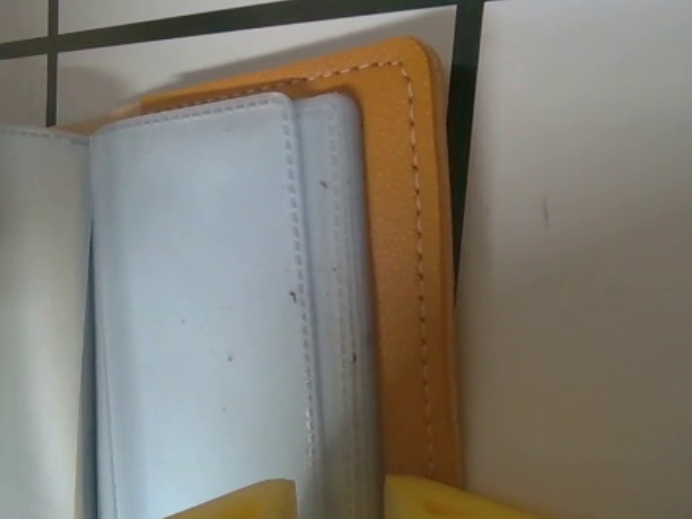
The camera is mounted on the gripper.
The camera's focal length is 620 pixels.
Please report the distance between the lens and the surface at (265, 482). Report lengths in centimetres. Tell me briefly.
Answer:
Around 8.6 cm.
Quick one: the surface at (357, 197) nearer the lens than the surface at (30, 485)? Answer yes or no.
Answer:
Yes.
How far back from the lens is the surface at (617, 10)? Report lengths in centimetres. Tell me briefly.
Answer:
It's about 7.7 cm away.
How far off is the surface at (535, 3) from whoever took this picture? Report lengths in centimetres. Tell me briefly.
Answer:
8.2 cm or so.
Quick check: how far is the surface at (584, 460) from the surface at (535, 3)? Report lengths in centimetres. Tell me briefly.
Answer:
My estimate is 6.0 cm.
Which object, the surface at (87, 420) or the surface at (584, 460), has more distance to the camera? Tell me briefly.
Answer:
The surface at (87, 420) is further away.
